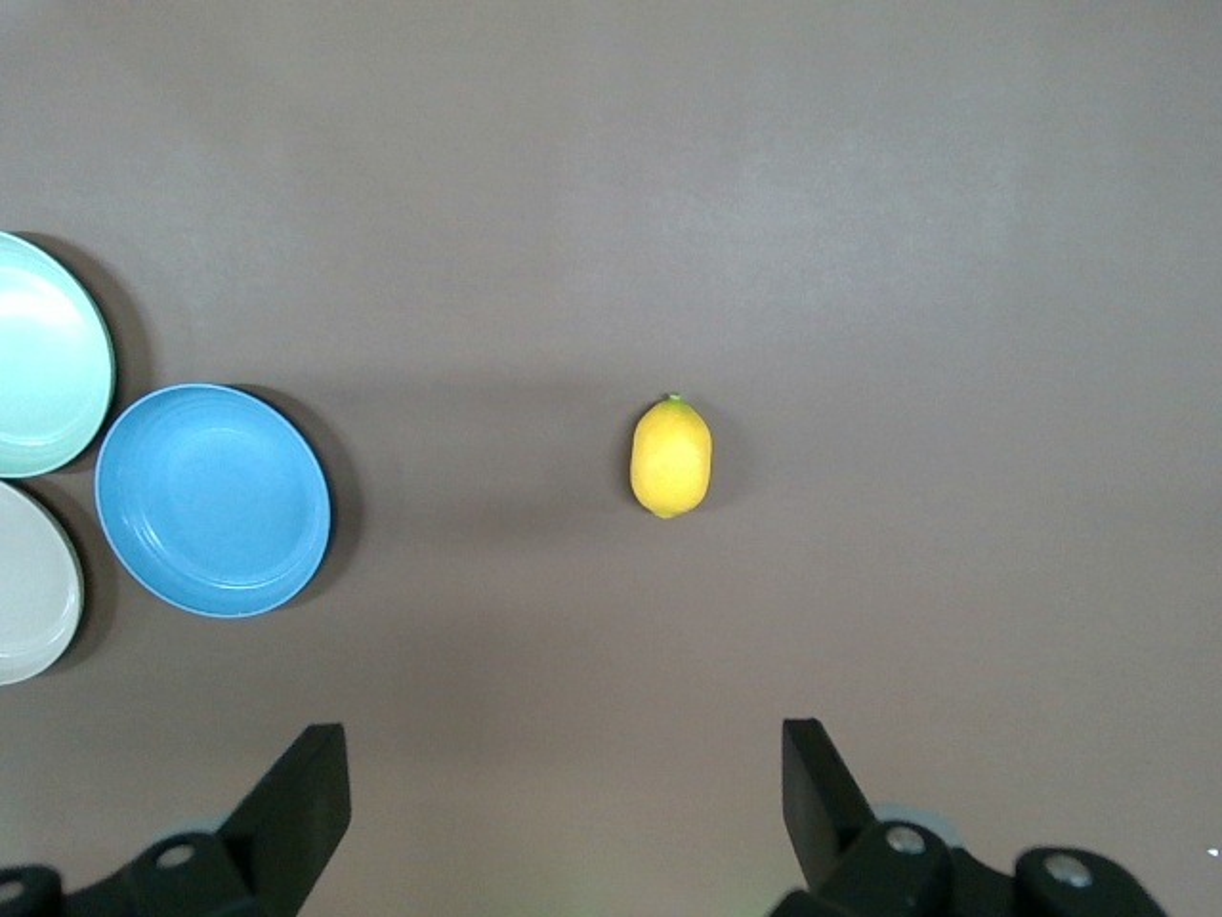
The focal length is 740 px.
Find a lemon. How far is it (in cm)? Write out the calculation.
Position in the image: (673, 440)
Edge pixels: (671, 396), (671, 516)
Apparent size = 516 - 396 = 120 px
Physical size ≈ 8.8 cm
Depth = focal length × physical size / apparent size = 740 × 8.8 / 120 = 54.3 cm
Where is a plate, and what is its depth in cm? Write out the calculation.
Position in the image: (214, 505)
Edge pixels: (96, 500), (329, 500)
Apparent size = 329 - 96 = 233 px
Physical size ≈ 19.4 cm
Depth = focal length × physical size / apparent size = 740 × 19.4 / 233 = 61.6 cm
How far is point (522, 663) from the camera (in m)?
0.64
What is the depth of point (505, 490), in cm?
60.3
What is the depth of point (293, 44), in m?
0.54
